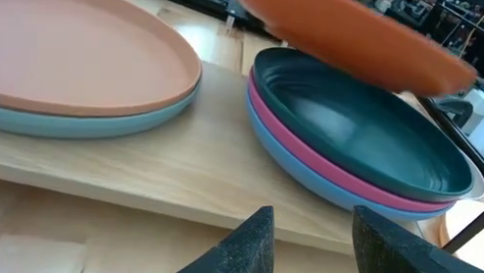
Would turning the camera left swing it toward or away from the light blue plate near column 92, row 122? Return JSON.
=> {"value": "toward"}
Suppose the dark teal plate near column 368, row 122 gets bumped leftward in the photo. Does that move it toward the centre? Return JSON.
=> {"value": "yes"}
